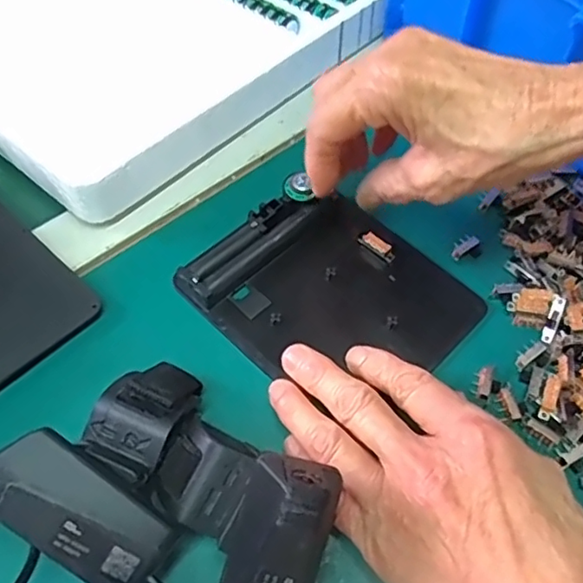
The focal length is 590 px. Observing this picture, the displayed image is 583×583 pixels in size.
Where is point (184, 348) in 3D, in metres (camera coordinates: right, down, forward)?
(-0.053, 0.029, 0.301)

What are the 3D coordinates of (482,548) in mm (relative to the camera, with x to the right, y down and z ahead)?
(66, 90, 202)

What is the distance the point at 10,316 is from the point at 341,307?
0.164 meters

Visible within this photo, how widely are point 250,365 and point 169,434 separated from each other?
0.061 metres

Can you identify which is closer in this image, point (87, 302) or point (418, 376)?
point (418, 376)

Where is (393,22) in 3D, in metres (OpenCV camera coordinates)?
(0.073, -0.191, 0.420)

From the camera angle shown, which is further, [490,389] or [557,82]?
[490,389]

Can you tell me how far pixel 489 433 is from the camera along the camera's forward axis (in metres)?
0.214

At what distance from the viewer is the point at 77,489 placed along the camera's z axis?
8.56 inches

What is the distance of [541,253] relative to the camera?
1.044 ft

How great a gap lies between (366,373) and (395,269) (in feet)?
0.236

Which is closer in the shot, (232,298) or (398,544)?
(398,544)

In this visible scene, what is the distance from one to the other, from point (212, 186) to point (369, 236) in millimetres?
102

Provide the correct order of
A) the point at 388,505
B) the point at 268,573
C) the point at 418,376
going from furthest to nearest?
the point at 418,376, the point at 388,505, the point at 268,573

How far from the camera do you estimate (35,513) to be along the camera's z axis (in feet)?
0.692

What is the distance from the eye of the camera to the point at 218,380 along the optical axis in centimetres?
28.9

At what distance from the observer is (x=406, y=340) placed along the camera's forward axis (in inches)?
11.82

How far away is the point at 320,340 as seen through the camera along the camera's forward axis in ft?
0.980

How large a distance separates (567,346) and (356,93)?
16.1 centimetres

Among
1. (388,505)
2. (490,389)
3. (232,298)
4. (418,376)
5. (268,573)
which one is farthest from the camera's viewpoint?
(232,298)

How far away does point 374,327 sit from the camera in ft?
0.992

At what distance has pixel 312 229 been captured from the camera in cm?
33.1

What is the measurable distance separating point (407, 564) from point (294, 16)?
14.08 inches
